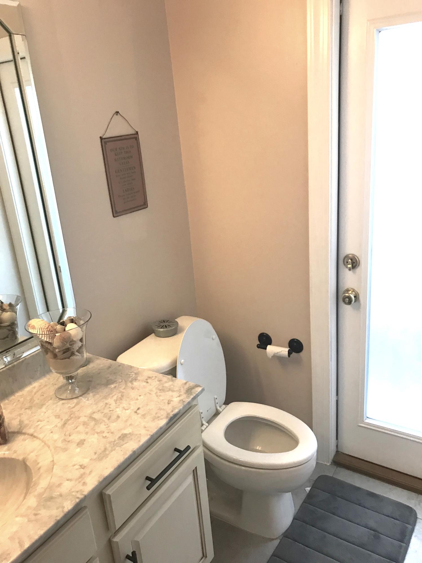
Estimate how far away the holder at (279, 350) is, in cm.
206.5
